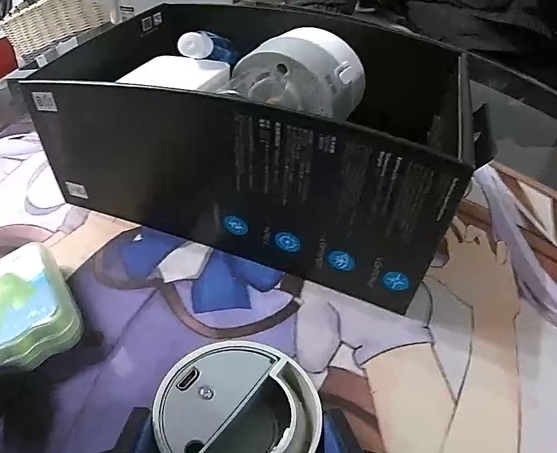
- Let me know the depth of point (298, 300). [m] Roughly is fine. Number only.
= 0.15
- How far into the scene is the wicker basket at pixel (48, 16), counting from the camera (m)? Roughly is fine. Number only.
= 0.83
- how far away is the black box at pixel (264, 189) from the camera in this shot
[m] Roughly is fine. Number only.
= 0.14
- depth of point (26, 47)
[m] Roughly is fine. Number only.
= 0.90
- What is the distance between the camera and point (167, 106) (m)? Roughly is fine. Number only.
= 0.13
